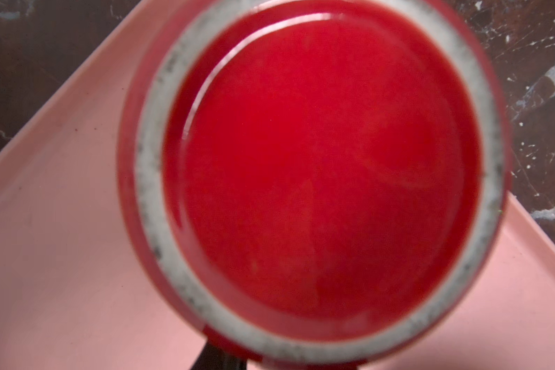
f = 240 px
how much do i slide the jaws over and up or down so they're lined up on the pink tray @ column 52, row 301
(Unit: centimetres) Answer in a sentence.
The sideways and vertical offset from the gripper's axis to the pink tray @ column 52, row 301 is 12.3 centimeters to the left and 3.4 centimeters down.

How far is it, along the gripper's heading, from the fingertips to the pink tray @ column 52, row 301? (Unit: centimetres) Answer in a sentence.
Projected onto the approach axis, the distance from the fingertips to the pink tray @ column 52, row 301 comes to 2.3 centimeters.

